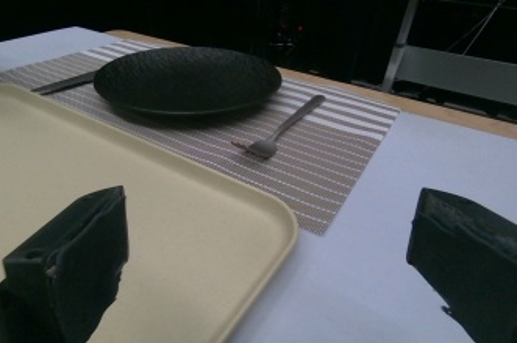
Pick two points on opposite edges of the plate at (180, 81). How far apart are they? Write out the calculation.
Real size ≈ 20.3 cm
Opposite edges: (94, 81), (280, 81)
Size in pixels = 280 - 94 = 186 px
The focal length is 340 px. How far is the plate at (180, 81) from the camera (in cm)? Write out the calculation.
Depth = focal length * real size / size in pixels = 340 * 20.3 / 186 = 37.1 cm
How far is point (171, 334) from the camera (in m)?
0.163
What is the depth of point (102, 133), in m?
0.300
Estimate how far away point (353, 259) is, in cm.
20.6
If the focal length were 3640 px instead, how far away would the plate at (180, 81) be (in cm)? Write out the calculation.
Depth = focal length * real size / size in pixels = 3640 * 20.3 / 186 = 397.3 cm
